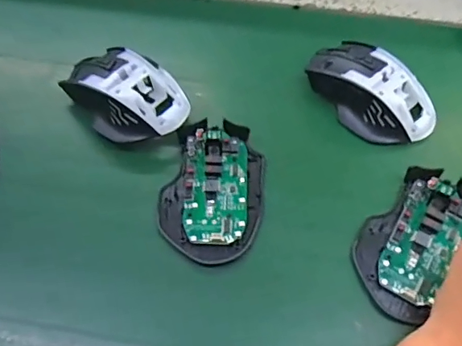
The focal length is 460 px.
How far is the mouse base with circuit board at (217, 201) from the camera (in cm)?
34.4
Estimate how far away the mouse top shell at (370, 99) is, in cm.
39.0
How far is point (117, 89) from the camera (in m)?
0.359
